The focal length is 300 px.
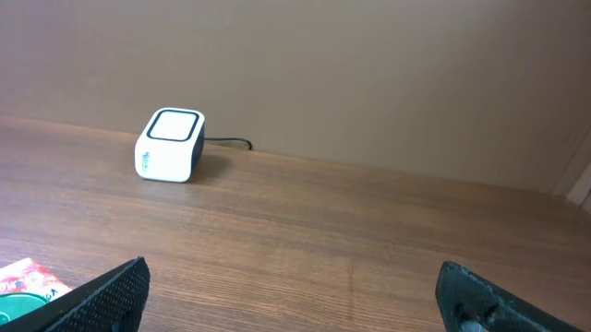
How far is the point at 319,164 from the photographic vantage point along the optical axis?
61.9 cm

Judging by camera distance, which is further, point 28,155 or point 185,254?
point 28,155

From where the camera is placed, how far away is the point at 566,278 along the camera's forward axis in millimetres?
391

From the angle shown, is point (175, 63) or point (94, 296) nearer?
point (94, 296)

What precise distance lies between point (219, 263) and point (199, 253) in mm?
29

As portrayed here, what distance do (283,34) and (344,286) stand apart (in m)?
0.429

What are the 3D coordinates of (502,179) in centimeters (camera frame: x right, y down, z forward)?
(44.1, 3.1, 62.4)

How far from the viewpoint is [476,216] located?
1.664 ft

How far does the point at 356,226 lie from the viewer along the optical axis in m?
0.439

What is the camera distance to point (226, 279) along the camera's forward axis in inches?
12.65

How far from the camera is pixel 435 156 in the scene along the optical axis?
61.6 centimetres

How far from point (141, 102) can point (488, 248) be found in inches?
26.57

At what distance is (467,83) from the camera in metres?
0.548

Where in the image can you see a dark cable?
(222, 139)

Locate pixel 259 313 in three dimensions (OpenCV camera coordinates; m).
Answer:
(-0.032, 0.144, 0.289)

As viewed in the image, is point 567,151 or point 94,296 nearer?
point 94,296

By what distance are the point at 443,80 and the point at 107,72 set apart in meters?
0.652

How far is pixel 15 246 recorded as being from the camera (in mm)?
327
